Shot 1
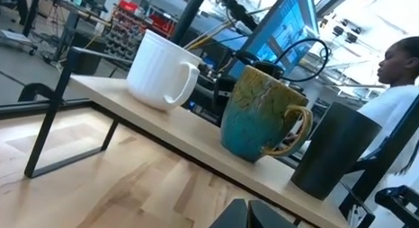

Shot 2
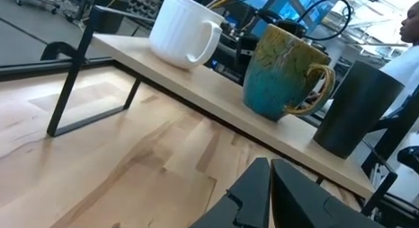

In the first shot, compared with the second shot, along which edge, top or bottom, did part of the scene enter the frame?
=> Top.
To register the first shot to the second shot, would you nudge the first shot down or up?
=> Up.
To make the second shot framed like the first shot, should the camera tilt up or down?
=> Up.
